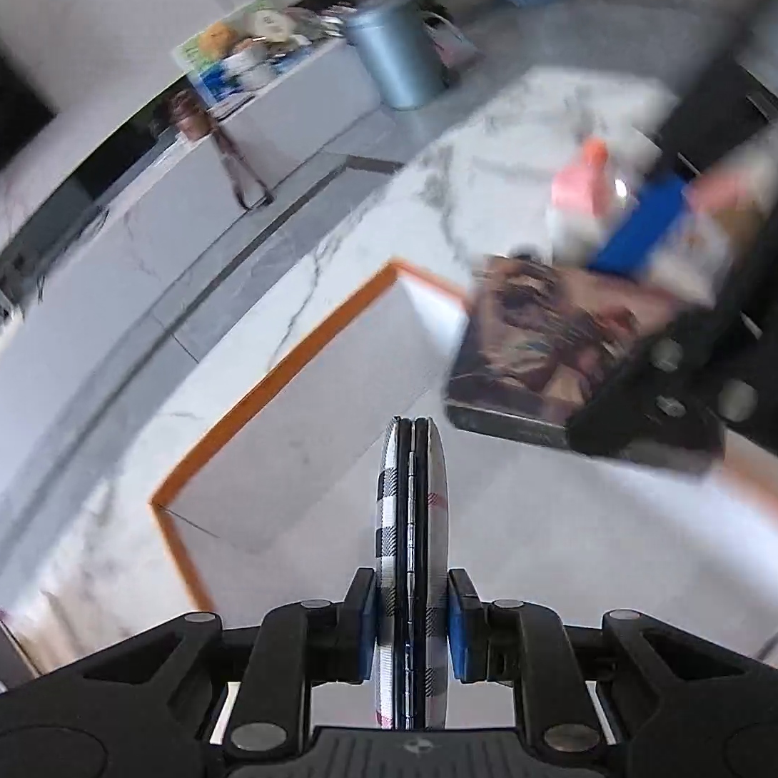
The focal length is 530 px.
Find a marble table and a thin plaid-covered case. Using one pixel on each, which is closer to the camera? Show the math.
Marble table: pixel (487, 158), depth ≈ 52.6 cm
Thin plaid-covered case: pixel (412, 522), depth ≈ 13.7 cm
Depths: 13.7 < 52.6
Closer: thin plaid-covered case
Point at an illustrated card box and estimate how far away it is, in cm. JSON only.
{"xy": [551, 343], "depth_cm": 19.0}
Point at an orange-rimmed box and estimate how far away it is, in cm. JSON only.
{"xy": [344, 422], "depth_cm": 35.5}
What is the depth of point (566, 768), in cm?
5.4
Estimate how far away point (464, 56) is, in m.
1.573
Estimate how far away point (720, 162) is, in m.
0.140
